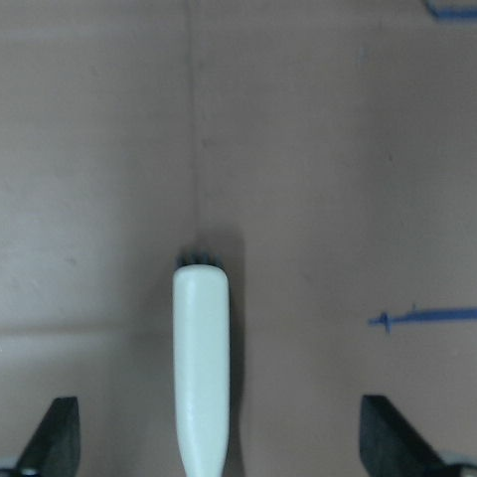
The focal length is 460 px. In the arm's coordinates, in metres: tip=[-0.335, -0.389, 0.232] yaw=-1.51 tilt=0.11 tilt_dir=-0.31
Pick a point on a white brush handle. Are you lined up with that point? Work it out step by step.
White brush handle: pixel (201, 285)
Spot straight below the gripper: (196, 316)
Gap right in the image ≈ 0.004 m
Gap up in the image ≈ 0.022 m
Image right, in the arm's axes = (cos(yaw), sin(yaw)) = (cos(-1.51), sin(-1.51)) = (0.061, -0.998)
Image up, in the arm's axes = (-sin(yaw), cos(yaw)) = (0.998, 0.061)
Move = gap right × image right + gap up × image up = 0.004 × (0.061, -0.998) + 0.022 × (0.998, 0.061) = (0.022, -0.003) m
Goal = tip + move = (-0.335, -0.389) + (0.022, -0.003) = (-0.313, -0.392) m
Length of the move = √(0.022² + (-0.003)²) = 0.022 m
Lined up (within 0.02 m)? 0.022 ≥ 0.02, so no
